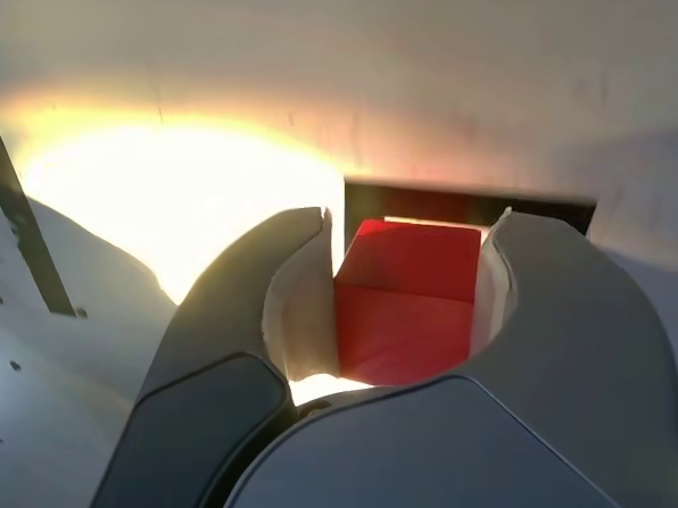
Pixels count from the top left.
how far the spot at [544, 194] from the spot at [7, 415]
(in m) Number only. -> 0.437
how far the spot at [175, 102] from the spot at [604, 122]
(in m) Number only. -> 0.163
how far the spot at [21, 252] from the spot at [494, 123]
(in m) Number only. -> 0.262
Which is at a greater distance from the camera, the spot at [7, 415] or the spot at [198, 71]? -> spot at [7, 415]
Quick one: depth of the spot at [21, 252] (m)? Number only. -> 0.253
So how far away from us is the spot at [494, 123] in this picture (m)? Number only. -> 0.160
